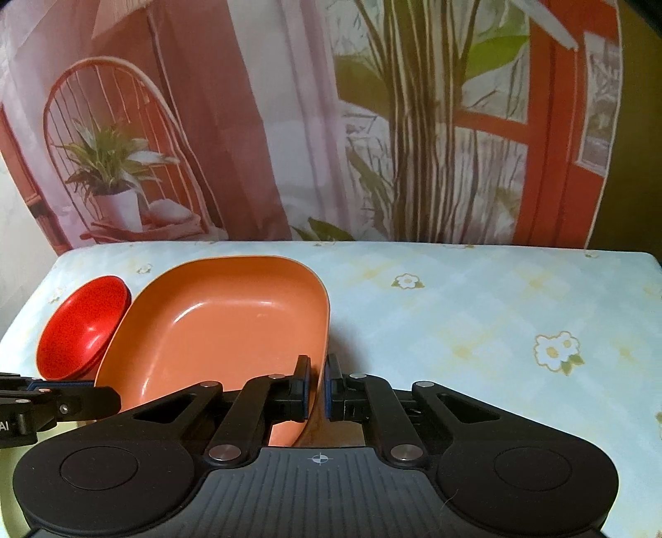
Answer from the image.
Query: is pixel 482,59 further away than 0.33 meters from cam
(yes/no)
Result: No
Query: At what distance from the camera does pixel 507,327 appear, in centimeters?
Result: 20.7 centimeters.
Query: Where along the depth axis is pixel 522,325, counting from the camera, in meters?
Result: Estimated at 0.205 meters.
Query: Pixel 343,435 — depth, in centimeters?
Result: Somewhere near 17.2 centimeters.
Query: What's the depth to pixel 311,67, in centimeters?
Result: It's about 25.0 centimeters away.
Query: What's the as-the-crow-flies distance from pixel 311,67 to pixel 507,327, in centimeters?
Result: Looks like 29.7 centimeters.
